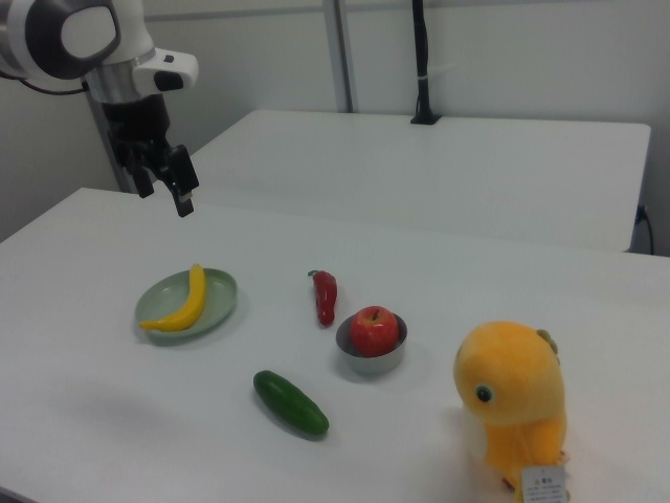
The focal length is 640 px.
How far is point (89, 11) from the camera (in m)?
0.65
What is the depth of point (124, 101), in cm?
75.6
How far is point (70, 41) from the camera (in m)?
0.64
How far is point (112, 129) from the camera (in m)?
0.80
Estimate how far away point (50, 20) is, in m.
0.62
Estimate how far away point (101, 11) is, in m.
0.66
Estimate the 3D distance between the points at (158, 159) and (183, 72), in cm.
12.2
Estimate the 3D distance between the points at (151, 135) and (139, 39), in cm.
11.6
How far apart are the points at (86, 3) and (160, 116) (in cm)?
17.4
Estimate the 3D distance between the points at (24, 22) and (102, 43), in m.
0.08
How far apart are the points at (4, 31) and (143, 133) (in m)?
0.20
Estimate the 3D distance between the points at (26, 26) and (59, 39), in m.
0.03
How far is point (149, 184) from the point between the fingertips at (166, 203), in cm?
4.7
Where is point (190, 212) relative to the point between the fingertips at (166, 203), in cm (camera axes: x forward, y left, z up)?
-2.7, -3.9, -1.3
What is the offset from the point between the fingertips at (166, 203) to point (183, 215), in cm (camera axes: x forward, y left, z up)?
-3.4, -3.2, -1.8
